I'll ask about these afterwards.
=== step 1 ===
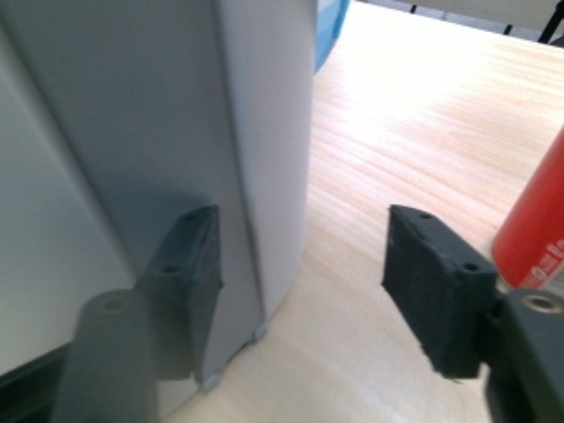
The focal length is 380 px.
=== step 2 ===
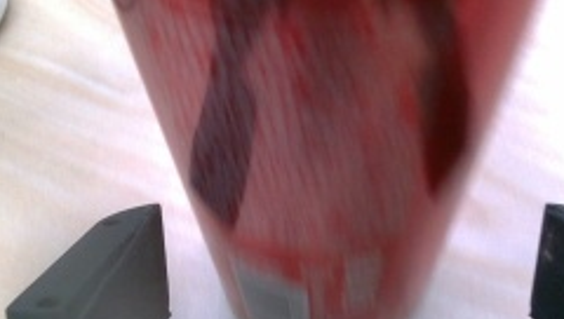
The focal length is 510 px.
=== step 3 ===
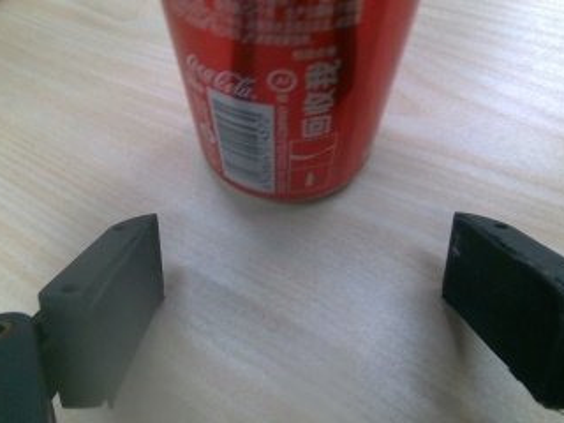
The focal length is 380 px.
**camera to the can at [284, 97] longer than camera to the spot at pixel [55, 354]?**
Yes.

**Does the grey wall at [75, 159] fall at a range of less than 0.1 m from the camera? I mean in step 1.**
Yes.

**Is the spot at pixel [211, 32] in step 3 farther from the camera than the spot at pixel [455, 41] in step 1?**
No.

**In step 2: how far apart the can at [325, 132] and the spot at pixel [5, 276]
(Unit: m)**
0.120 m.

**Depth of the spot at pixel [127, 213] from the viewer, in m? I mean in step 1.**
0.082 m.

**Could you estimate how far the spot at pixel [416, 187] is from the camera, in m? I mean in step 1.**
0.249 m.

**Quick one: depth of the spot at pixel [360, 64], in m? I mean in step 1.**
0.356 m.

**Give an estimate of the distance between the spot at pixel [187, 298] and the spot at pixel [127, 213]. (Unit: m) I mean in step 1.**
0.026 m.

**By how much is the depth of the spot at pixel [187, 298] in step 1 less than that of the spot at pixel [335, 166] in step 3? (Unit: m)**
0.041 m.

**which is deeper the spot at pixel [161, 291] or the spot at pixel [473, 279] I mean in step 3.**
The spot at pixel [161, 291].

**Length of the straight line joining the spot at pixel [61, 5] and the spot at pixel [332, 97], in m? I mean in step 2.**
0.195 m.

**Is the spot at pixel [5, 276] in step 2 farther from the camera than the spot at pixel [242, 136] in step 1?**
Yes.

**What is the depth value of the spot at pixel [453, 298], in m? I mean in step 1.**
0.074 m.

